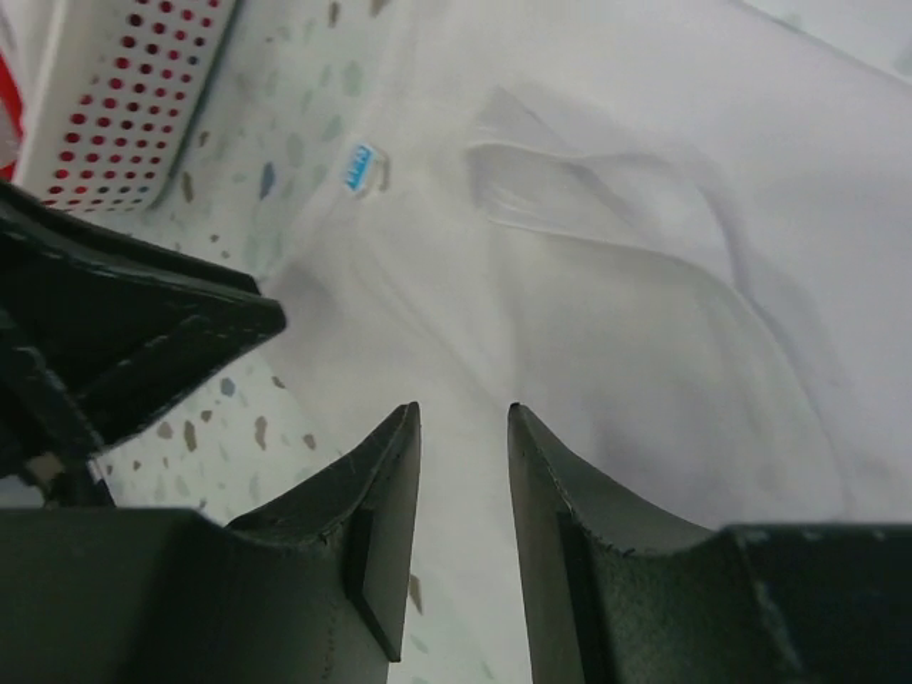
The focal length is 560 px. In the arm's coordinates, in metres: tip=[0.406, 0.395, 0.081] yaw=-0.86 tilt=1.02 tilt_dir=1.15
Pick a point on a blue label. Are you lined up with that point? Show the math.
Blue label: pixel (362, 157)
Spot straight below the gripper: (571, 400)
Error right in the picture ≈ -0.104 m
Error up in the picture ≈ 0.109 m
Picture right, in the arm's axes = (cos(yaw), sin(yaw)) = (cos(-0.86), sin(-0.86)) = (0.652, -0.758)
Picture up, in the arm's axes = (-sin(yaw), cos(yaw)) = (0.758, 0.652)
Move = error right * picture right + error up * picture up = -0.104 * (0.652, -0.758) + 0.109 * (0.758, 0.652) = (0.015, 0.150) m
Goal = tip + move = (0.406, 0.395) + (0.015, 0.150) = (0.421, 0.545) m
Length of the move = sqrt(0.015^2 + 0.150^2) = 0.151 m
Lined up (within 0.02 m)? 0.151 >= 0.02, so no
